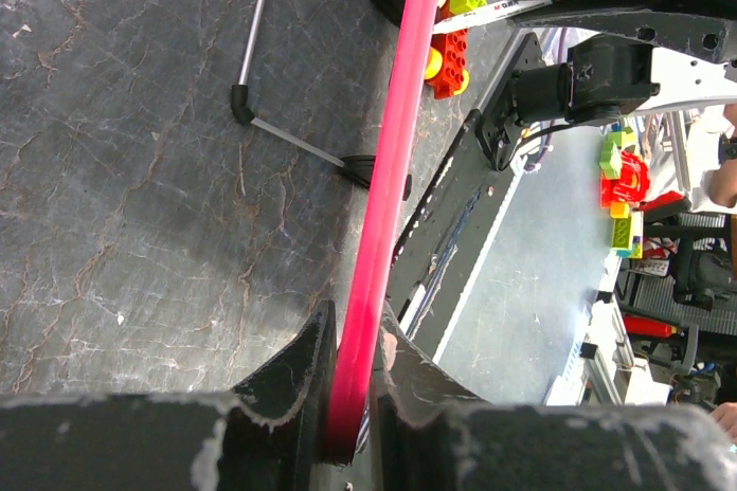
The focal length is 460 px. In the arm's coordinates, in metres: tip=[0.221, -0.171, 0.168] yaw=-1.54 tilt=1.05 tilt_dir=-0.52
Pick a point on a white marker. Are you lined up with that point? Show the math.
White marker: at (462, 23)
Spot straight below the gripper: (160, 274)
Offset right in the picture ≈ 0.152 m
Offset up in the picture ≈ 0.155 m
Picture right, in the arm's axes = (cos(yaw), sin(yaw)) = (cos(-1.54), sin(-1.54)) = (0.031, -1.000)
Picture up, in the arm's axes = (-sin(yaw), cos(yaw)) = (1.000, 0.031)
Move = offset right × picture right + offset up × picture up = 0.152 × (0.031, -1.000) + 0.155 × (1.000, 0.031) = (0.160, -0.147) m
Goal = tip + move = (0.221, -0.171) + (0.160, -0.147) = (0.381, -0.318) m
Distance to move = √(0.160² + (-0.147)²) = 0.217 m
Lined up (within 0.02 m)? 0.217 ≥ 0.02, so no
